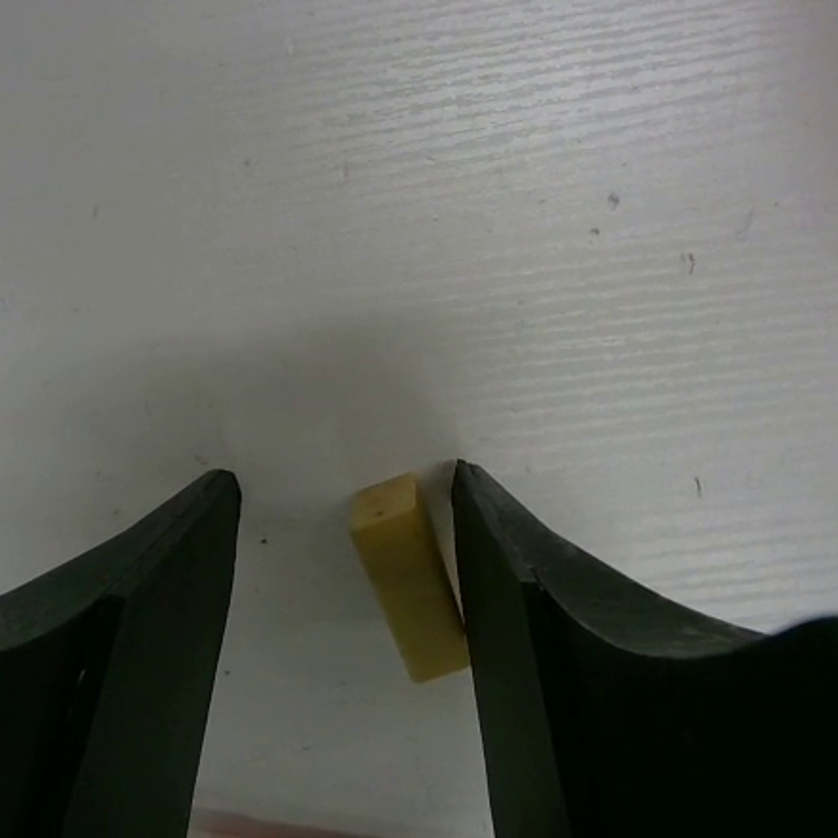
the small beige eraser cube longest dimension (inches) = 1.5
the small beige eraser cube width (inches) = 0.5
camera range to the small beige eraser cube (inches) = 5.4
